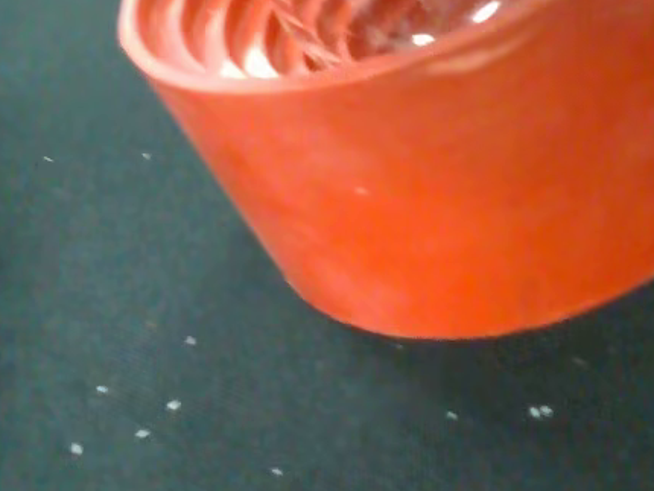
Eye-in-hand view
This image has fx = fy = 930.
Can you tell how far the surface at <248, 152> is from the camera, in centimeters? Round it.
12 cm.
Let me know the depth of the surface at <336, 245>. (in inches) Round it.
5 in.
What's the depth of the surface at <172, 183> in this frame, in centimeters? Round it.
20 cm.
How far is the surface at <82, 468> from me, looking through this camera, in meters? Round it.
0.15 m.
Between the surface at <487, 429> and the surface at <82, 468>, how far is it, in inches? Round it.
3 in.
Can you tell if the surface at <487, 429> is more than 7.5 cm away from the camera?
Yes.
